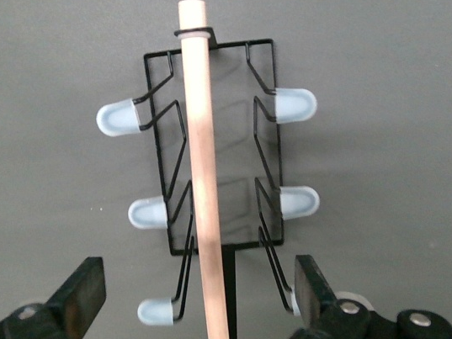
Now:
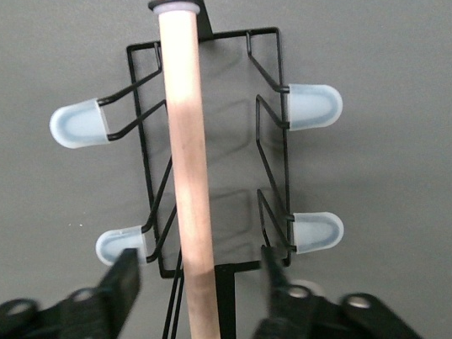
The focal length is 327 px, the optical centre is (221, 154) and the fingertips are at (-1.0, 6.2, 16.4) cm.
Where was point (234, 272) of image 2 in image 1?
[234, 250]
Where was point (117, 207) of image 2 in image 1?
[133, 193]
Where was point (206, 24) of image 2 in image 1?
[213, 39]
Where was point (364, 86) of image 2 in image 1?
[346, 88]
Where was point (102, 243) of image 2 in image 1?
[133, 210]
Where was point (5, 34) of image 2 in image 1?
[40, 44]
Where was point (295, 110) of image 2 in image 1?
[280, 109]
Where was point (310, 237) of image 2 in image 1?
[292, 206]
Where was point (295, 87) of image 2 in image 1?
[280, 90]
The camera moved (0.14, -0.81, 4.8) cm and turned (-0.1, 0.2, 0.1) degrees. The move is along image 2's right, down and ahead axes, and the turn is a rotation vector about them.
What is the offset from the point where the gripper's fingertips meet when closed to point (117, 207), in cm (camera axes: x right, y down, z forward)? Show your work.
Same point in image 1: (133, 193)
Lens distortion: small
With the camera's turn undone = (133, 193) rotated by (0.1, -0.2, -0.1) degrees = (132, 193)
Parallax in x = 132 - 117 = 15 px
Pixels from centre = 132 - 221 = -89 px
Depth = (focal length * move right - pixels from centre * move ahead) / parallax = (327 * 0.14 - (-89) * 4.8) / 15 = (45.78 - (-427.2)) / 15 = 472.98 / 15 = 31.5 cm
Right of the camera = (x - centre x) * depth / focal length = (117 - 221) * 31.5 / 327 = -10.0 cm
Down from the camera = (y - centre y) * depth / focal length = (207 - 154) * 31.5 / 327 = 5.1 cm
From the fingertips = (right, down, depth) - fingertips = (-10.0, 5.1, 31.5) - (-1.0, 6.2, 16.4) = (-9.0, -1.1, 15.1) cm
Is that point where the fingertips would close? no
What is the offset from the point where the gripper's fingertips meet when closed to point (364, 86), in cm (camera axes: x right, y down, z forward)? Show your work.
Same point in image 1: (346, 88)
Lens distortion: small
With the camera's turn undone = (346, 88) rotated by (0.1, -0.2, -0.1) degrees = (345, 87)
Parallax in x = 345 - 364 = -19 px
Pixels from centre = 345 - 221 = 124 px
Depth = (focal length * move right - pixels from centre * move ahead) / parallax = (327 * 0.14 - 124 * 4.8) / (-19) = (45.78 - 595.2) / (-19) = -549.42 / (-19) = 28.9 cm
Right of the camera = (x - centre x) * depth / focal length = (364 - 221) * 28.9 / 327 = 12.6 cm
Down from the camera = (y - centre y) * depth / focal length = (86 - 154) * 28.9 / 327 = -6.0 cm
From the fingertips = (right, down, depth) - fingertips = (12.6, -6.0, 28.9) - (-1.0, 6.2, 16.4) = (13.6, -12.2, 12.5) cm
Is that point where the fingertips would close? no
